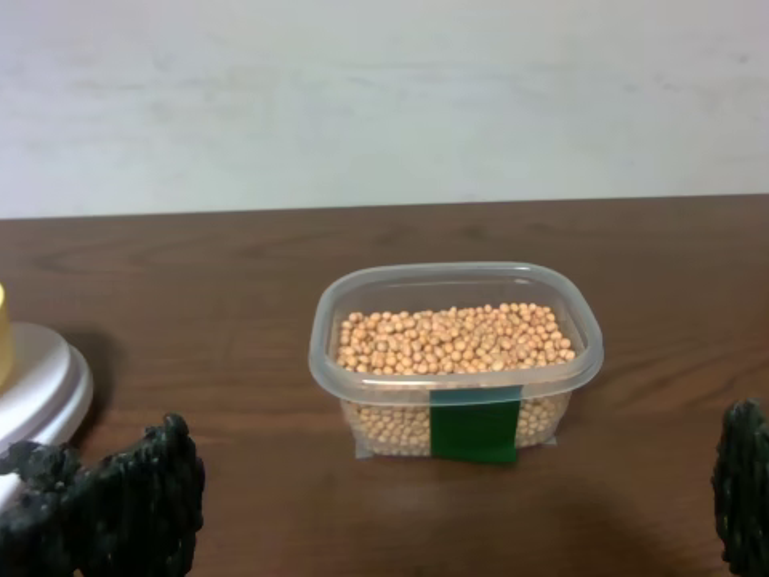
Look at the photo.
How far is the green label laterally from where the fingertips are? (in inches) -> Right 0.5 inches
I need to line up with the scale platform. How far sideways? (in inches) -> Left 9.2 inches
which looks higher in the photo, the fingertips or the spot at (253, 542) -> The fingertips
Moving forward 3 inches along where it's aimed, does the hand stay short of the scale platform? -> Yes
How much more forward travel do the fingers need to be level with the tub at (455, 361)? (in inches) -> 6.8 inches
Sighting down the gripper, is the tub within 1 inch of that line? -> No
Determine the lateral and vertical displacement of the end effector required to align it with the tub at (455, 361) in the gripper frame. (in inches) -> Right 0.2 inches, then down 3.4 inches
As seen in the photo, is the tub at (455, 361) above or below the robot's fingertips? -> Above
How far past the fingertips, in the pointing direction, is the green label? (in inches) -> 6.0 inches
